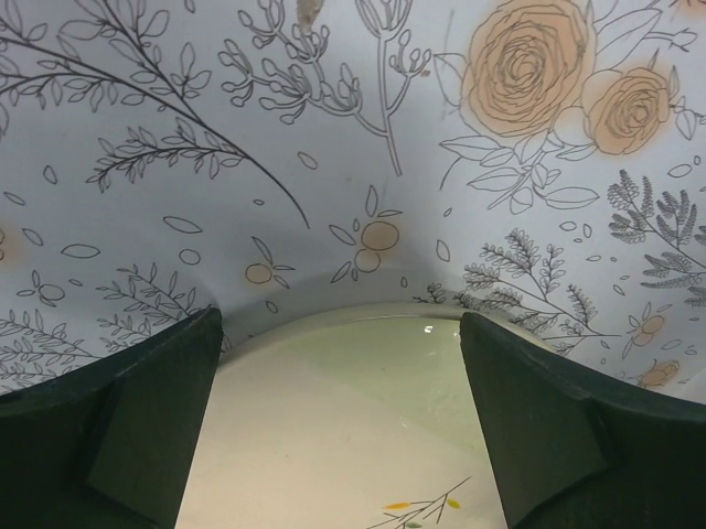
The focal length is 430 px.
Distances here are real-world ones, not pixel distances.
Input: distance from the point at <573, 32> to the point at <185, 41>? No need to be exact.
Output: About 105 mm
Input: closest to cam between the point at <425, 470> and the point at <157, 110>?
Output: The point at <157, 110>
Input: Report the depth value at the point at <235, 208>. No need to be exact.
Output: About 131 mm
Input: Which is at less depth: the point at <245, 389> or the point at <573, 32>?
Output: The point at <573, 32>
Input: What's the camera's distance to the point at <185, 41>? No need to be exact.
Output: About 106 mm
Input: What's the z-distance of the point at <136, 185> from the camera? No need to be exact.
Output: About 123 mm
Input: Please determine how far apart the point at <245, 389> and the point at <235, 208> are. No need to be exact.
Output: About 70 mm
